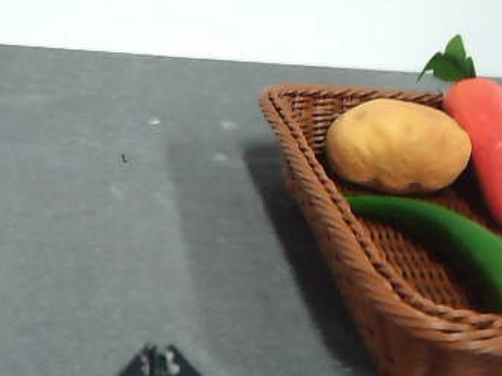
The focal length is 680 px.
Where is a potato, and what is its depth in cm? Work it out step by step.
Location: (396, 147)
Edge pixels: (328, 129), (466, 163)
Size in pixels = √((466 - 328)² + (163 - 129)²) = 142 px
Real size ≈ 9.1 cm
Depth = focal length · real size / size in pixels = 680 · 9.1 / 142 = 43.6 cm
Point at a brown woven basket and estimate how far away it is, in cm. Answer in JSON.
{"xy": [442, 351], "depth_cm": 26.8}
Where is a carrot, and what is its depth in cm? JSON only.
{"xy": [475, 102], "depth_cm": 46.8}
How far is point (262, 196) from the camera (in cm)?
47.5
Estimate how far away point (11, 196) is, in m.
0.44
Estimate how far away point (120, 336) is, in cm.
33.1
